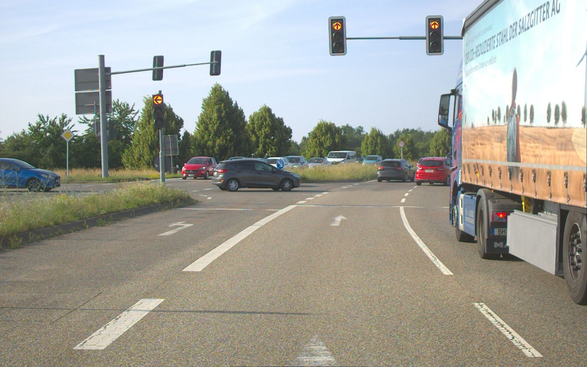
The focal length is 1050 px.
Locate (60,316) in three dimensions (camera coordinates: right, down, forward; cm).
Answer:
(-225, 132, 1020)

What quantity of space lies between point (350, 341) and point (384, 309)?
2.07 metres

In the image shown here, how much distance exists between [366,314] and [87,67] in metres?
53.8

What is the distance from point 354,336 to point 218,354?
59.1 inches

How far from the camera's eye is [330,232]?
2190cm

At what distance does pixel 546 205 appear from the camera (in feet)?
41.0

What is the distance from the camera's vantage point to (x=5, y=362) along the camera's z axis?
25.8 feet

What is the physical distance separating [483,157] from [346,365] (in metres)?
9.40

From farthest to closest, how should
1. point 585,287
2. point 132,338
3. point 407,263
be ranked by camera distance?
point 407,263, point 585,287, point 132,338

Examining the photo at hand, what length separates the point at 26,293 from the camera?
1181cm

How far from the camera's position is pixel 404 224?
24264 millimetres

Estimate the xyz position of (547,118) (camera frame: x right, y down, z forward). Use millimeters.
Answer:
(2911, -689, 11908)

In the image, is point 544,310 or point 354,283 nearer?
point 544,310

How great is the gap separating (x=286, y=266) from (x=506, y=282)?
3.24 metres

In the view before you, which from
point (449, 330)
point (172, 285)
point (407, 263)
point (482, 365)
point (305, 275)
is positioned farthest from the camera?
point (407, 263)

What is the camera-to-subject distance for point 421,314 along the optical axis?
10269 millimetres

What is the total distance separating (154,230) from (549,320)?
1326 cm

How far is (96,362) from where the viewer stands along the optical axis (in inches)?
310

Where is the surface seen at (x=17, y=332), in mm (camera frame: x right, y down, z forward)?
(-2388, 1321, 9122)

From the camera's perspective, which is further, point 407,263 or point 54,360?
point 407,263

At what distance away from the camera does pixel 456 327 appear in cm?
967

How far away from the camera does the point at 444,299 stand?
11.6 metres

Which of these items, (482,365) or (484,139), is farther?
(484,139)
